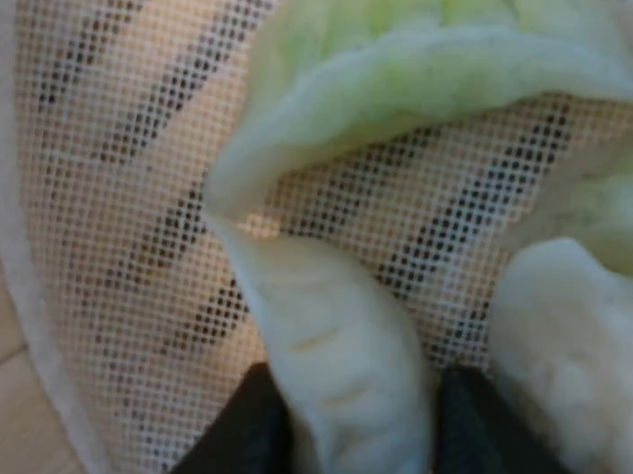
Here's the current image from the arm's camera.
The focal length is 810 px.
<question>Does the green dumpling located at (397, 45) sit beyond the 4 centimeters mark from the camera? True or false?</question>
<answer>True</answer>
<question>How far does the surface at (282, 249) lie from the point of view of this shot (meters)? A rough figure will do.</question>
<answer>0.11</answer>
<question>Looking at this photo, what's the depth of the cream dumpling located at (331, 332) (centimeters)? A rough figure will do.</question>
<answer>10</answer>
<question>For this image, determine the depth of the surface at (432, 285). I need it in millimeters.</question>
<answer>114</answer>
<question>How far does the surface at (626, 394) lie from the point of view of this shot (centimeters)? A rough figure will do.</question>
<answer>9</answer>
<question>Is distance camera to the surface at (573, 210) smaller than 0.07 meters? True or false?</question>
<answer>False</answer>
